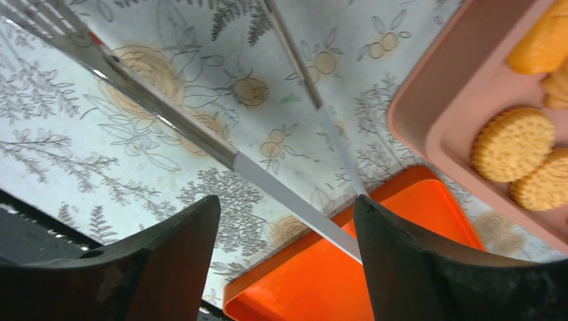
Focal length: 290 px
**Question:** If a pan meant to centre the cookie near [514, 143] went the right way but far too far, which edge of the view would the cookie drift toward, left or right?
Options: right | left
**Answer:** left

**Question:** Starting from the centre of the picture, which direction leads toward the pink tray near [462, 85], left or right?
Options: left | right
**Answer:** right

